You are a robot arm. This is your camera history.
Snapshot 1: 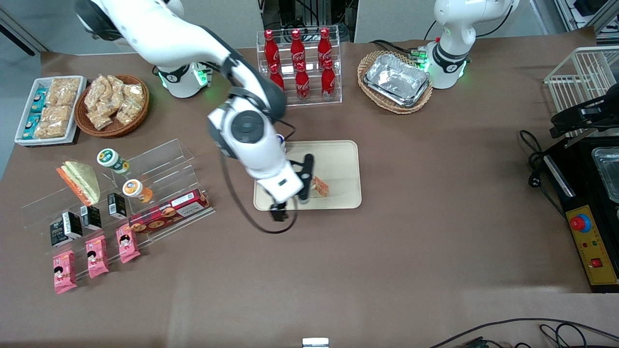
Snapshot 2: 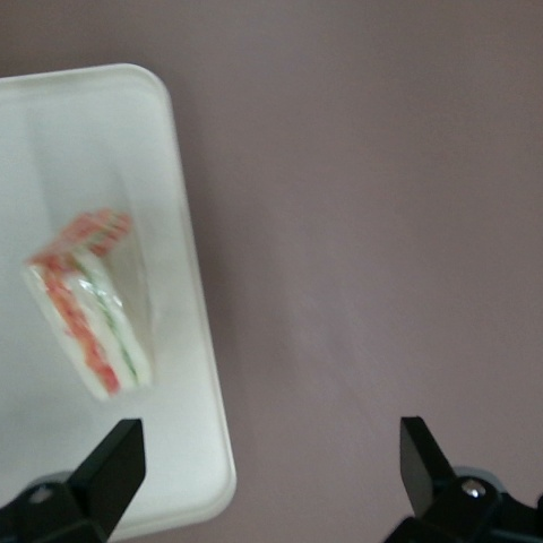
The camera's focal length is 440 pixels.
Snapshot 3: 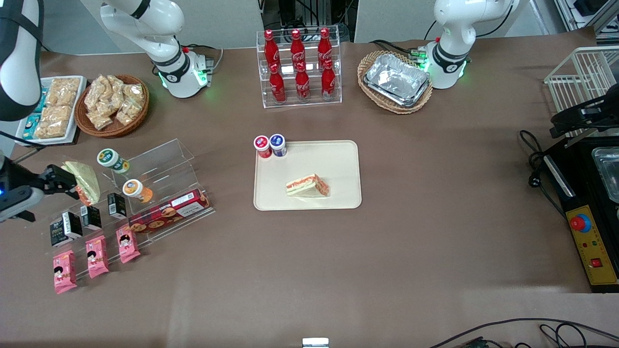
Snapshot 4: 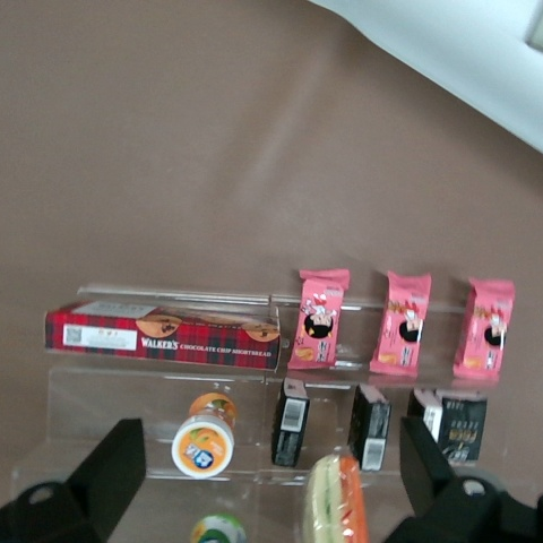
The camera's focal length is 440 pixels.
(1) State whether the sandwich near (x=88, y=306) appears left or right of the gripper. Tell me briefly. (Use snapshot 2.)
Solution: Left.
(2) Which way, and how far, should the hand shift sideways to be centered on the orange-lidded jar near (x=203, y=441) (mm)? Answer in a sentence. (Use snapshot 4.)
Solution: My estimate is 83 millimetres to the left.
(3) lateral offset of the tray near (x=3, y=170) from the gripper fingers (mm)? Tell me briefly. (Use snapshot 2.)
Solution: Something like 234 millimetres to the left.
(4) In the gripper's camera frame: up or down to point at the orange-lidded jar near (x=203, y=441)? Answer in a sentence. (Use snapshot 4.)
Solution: Go down.
